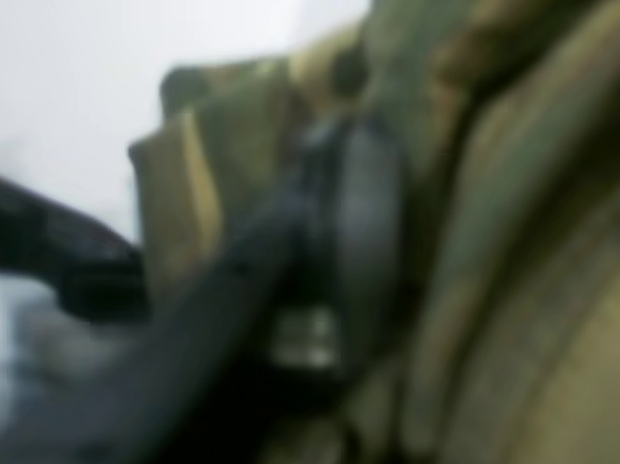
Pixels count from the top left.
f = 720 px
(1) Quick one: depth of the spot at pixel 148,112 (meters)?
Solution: approximately 0.211 m
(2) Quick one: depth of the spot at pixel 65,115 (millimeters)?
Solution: approximately 221 mm
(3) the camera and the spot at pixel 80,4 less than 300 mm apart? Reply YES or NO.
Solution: YES
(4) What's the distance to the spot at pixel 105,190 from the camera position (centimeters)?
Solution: approximately 21.5 cm
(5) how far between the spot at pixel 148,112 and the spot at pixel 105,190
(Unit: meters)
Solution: approximately 0.026 m
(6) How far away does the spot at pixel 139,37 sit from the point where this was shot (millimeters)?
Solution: approximately 214 mm
